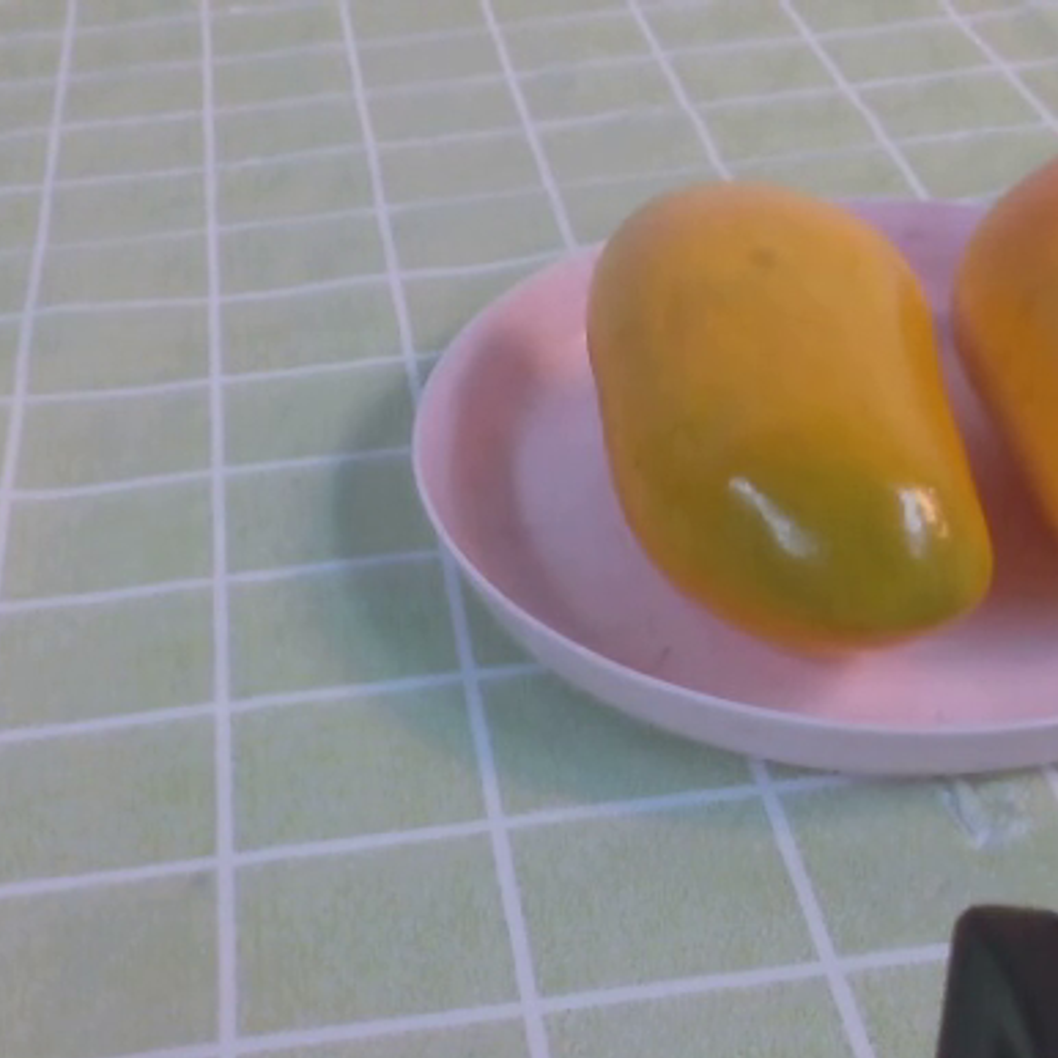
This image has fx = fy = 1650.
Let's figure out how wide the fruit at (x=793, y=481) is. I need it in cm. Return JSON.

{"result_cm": 6.1}

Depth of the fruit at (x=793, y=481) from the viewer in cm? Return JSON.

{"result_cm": 27.9}

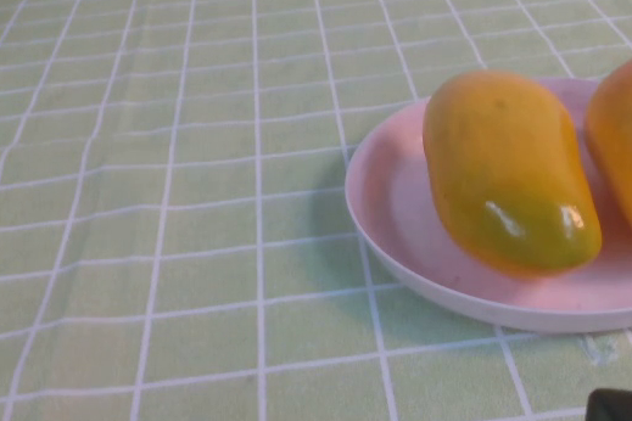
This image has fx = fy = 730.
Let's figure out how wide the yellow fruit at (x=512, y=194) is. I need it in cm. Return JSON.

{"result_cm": 6.0}

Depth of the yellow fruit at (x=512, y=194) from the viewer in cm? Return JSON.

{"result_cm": 28.1}

